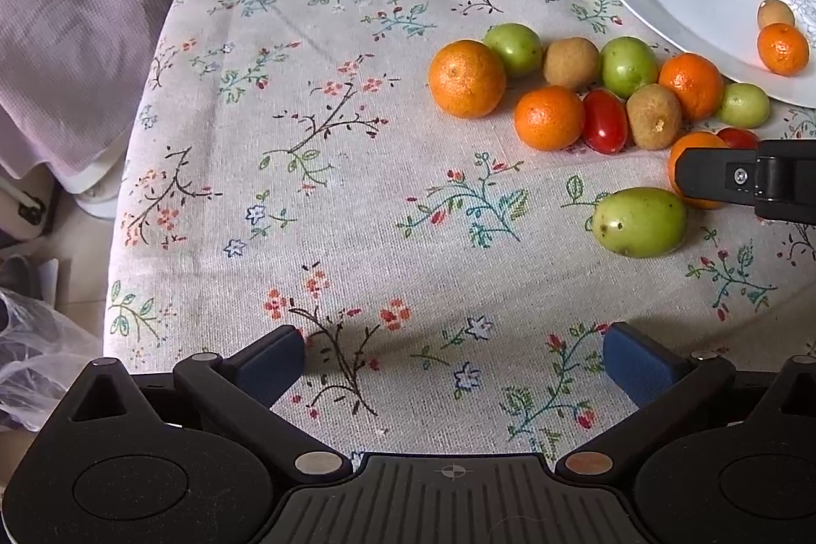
Question: Reading the objects left to right like words in a sentence, does the green fruit at (644, 221) come before or after the orange at (466, 78)?
A: before
B: after
Answer: B

Question: If the arm must approach the orange at (466, 78) from the side without crossing over the green fruit at (644, 221) in the image, should it come from the right or left?
A: left
B: right
Answer: A

